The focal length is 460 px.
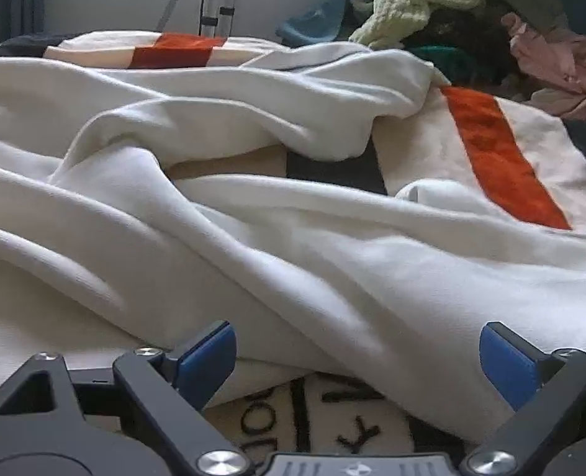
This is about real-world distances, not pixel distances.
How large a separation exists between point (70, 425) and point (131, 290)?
167 mm

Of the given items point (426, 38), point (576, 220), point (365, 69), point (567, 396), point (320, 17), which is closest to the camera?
point (567, 396)

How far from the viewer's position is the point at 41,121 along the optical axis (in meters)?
0.313

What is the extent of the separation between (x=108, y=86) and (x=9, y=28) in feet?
5.110

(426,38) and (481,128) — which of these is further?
(426,38)

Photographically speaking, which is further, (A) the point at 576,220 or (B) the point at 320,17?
(B) the point at 320,17

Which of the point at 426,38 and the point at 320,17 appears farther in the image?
the point at 320,17

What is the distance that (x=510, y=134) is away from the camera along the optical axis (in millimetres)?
571

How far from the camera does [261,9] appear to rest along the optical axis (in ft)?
4.988

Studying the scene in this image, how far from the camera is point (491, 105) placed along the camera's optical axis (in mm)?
623

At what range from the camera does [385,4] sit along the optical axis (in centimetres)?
121.4

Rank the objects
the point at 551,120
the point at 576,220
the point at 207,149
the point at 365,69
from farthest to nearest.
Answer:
1. the point at 551,120
2. the point at 365,69
3. the point at 576,220
4. the point at 207,149

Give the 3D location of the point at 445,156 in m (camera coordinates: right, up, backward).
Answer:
(0.168, 0.091, -0.488)

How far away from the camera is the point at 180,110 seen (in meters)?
0.310

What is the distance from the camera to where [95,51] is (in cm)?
47.1

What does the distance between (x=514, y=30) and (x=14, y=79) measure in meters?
1.378

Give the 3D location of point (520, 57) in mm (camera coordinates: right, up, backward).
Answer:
(662, 538, -1175)

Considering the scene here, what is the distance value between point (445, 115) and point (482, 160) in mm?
98

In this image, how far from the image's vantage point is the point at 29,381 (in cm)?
8.5

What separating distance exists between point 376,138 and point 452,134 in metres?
0.119

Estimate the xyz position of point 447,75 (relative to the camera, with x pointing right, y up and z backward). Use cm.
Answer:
(42.4, 45.6, -118.3)

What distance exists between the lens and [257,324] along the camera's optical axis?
0.230 meters

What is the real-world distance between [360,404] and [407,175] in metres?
0.263
